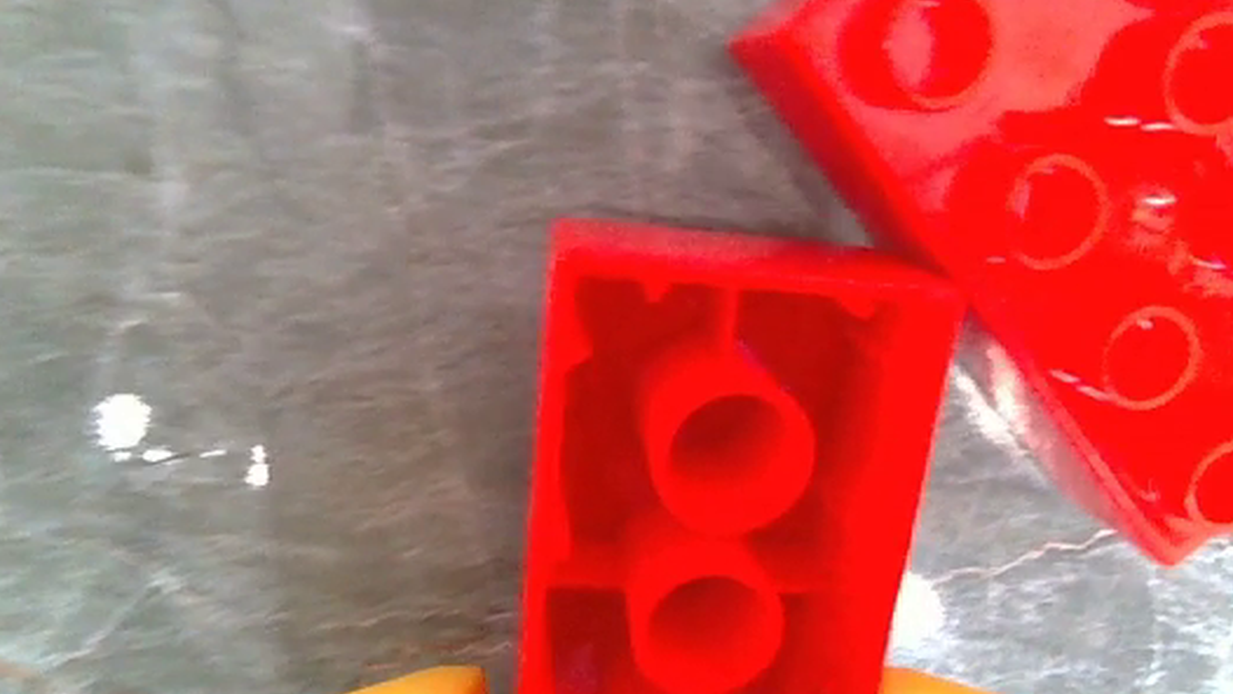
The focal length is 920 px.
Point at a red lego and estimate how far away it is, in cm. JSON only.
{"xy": [739, 402], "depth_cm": 7.6}
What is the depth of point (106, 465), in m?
0.089
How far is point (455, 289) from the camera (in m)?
0.089
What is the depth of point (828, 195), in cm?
9.1
